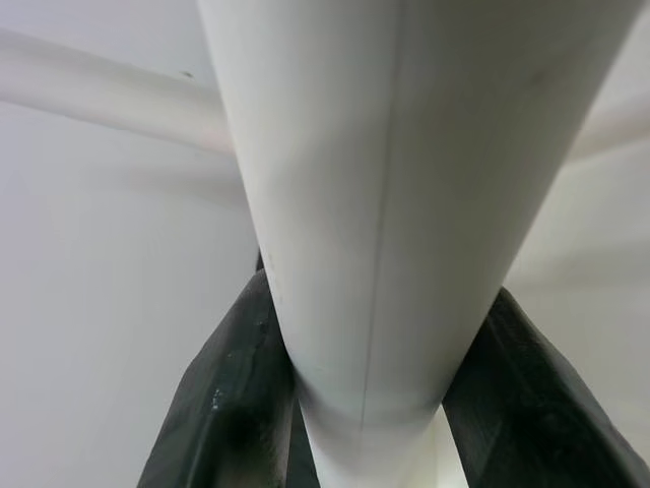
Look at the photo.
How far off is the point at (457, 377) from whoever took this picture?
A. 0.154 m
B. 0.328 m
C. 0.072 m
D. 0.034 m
C.

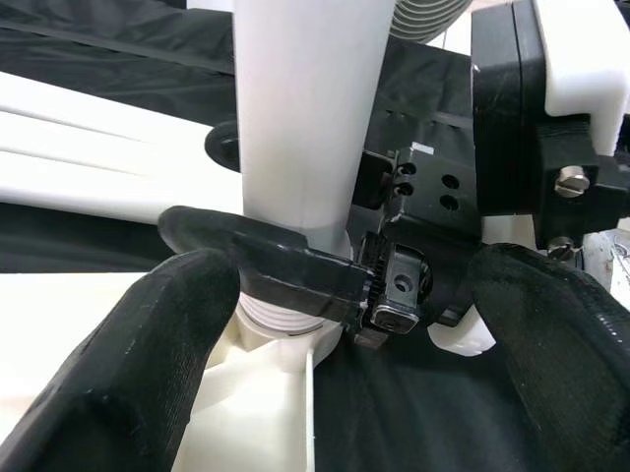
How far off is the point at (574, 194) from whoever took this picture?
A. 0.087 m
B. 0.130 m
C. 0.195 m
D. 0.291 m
A.

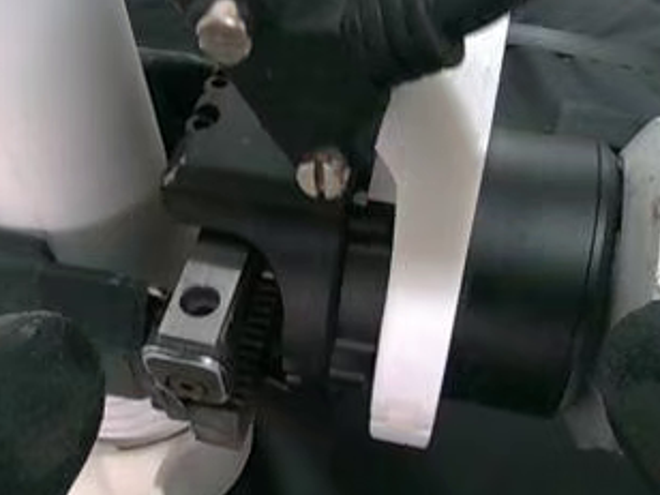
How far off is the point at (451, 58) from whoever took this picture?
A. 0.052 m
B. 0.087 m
B.

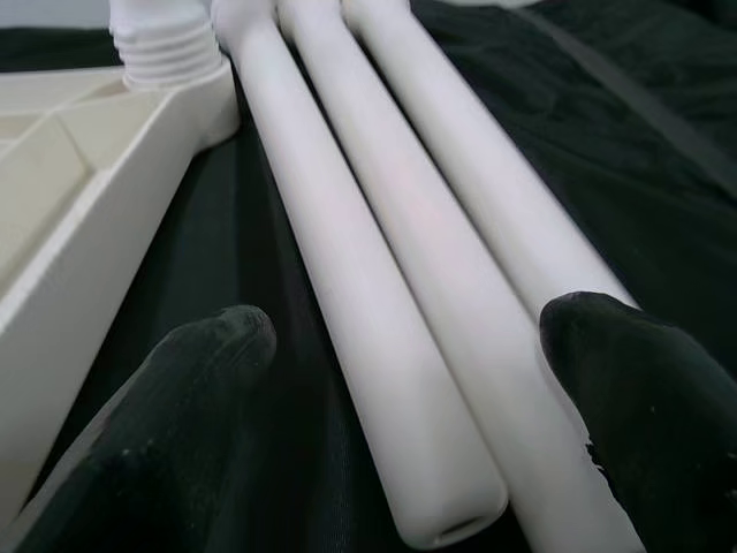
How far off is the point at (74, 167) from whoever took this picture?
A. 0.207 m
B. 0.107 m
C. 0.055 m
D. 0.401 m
A.

